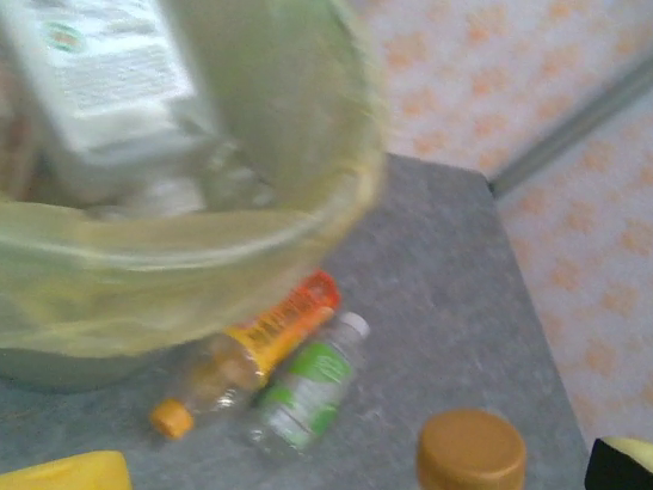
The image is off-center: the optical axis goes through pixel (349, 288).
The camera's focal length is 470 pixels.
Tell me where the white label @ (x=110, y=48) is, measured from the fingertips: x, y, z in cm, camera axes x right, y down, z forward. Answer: (-11.7, -15.1, 13.2)
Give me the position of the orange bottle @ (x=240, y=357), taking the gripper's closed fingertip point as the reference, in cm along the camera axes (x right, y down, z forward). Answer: (-9.2, 2.3, 29.6)
